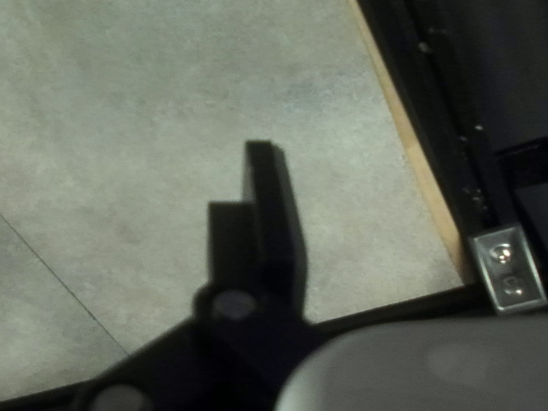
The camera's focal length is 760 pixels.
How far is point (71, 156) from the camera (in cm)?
29.0
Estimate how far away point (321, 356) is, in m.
0.082
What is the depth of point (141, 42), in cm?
25.5
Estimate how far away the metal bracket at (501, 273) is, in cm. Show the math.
True size ≈ 2.0 cm
Edge pixels: (482, 280), (534, 263)
Size in pixels = √((534 - 482)² + (280 - 263)²) = 55 px
Distance from the camera = focal length · true size / size in pixels = 760 · 2.0 / 55 = 27.6 cm
